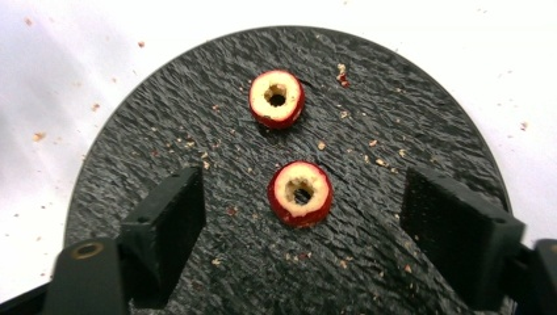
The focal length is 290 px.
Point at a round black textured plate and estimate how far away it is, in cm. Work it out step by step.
Pixel: (267, 268)
Edges: (82, 170), (497, 170)
Size in pixels = 497 - 82 = 415 px
Real size: about 20.6 cm
Depth = focal length * real size / size in pixels = 290 * 20.6 / 415 = 14.4 cm
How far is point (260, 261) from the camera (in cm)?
14.2
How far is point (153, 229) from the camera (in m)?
0.06
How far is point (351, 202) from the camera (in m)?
0.14
